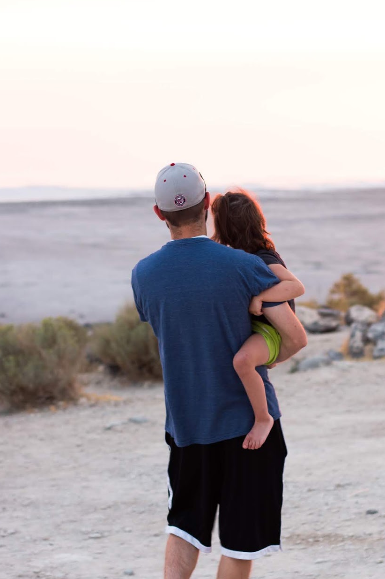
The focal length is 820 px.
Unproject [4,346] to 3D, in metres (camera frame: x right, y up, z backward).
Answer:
(-2.26, -0.68, -9.84)

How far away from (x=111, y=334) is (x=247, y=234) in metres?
8.29

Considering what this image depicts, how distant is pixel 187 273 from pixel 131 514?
126 inches

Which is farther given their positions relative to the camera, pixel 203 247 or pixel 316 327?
pixel 316 327

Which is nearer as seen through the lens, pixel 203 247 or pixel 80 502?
pixel 203 247

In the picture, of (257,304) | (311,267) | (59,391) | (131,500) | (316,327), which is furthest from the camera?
(311,267)

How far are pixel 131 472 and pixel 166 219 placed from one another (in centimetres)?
407

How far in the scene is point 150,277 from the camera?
9.57 ft

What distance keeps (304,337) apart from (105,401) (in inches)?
276

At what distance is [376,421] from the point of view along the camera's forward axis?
7.66 meters

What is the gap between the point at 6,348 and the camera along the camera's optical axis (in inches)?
387

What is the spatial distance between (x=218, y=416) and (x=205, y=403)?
7 centimetres

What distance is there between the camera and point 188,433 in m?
2.97

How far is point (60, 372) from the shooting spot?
9566 mm

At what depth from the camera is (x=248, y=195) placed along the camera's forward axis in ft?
10.0

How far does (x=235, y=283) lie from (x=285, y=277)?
20 centimetres

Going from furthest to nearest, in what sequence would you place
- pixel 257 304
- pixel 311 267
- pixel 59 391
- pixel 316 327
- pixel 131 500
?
pixel 311 267 > pixel 316 327 > pixel 59 391 > pixel 131 500 > pixel 257 304

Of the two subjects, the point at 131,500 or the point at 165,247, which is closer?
the point at 165,247

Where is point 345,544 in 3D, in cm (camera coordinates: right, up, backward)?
(88, -146, -463)

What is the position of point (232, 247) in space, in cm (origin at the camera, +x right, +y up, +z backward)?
(15, 15, -300)

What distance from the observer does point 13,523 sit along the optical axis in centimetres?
553

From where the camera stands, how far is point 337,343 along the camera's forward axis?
39.1 feet

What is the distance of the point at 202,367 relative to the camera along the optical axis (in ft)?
9.54
